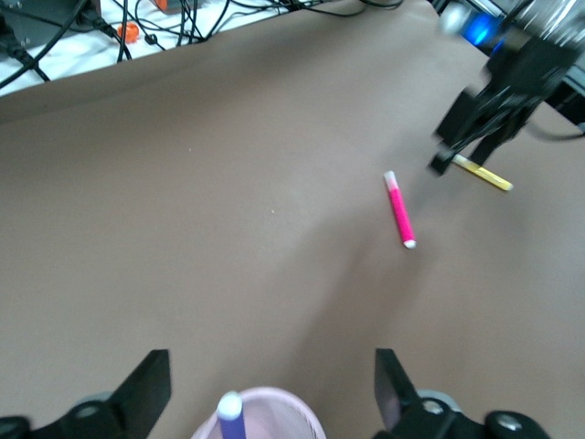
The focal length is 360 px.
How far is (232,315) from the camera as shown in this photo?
14.07 inches

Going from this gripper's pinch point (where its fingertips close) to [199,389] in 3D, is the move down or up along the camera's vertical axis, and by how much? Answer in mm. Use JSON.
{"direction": "down", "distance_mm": 84}

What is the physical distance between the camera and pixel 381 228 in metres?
0.503

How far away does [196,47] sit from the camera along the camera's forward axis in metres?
0.567

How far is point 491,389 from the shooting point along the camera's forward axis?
0.425m

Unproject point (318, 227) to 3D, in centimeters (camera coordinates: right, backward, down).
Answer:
(3.0, -46.1, 0.5)

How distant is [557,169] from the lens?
2.687 feet

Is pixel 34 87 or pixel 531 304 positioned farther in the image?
pixel 531 304

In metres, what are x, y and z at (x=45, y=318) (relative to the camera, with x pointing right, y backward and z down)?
(-0.211, -0.296, 0.080)

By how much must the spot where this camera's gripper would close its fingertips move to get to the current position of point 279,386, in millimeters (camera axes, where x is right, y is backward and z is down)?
(-5, -173, 94)

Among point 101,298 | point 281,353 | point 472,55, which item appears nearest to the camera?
point 101,298

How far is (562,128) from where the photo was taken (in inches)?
38.29

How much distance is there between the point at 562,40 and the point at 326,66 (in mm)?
437

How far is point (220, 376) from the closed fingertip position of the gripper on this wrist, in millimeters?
186

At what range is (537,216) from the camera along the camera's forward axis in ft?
2.218

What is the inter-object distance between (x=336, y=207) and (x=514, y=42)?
26.5cm

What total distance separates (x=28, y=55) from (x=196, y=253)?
0.320 metres

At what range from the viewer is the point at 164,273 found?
355mm

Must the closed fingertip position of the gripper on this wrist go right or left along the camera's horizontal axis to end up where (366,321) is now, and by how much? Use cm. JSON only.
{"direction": "right", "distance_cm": 9.2}

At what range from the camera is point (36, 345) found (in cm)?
28.5

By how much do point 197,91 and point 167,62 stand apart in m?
0.068

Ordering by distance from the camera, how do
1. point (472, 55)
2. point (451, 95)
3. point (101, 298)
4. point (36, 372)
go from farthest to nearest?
point (472, 55) > point (451, 95) > point (101, 298) > point (36, 372)

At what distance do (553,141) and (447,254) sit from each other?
0.634m

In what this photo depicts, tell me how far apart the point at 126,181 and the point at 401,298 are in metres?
0.357

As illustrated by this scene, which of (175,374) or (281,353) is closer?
(175,374)

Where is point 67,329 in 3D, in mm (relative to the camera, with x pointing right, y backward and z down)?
(-194, -298, 90)

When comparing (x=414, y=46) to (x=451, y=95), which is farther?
(x=414, y=46)
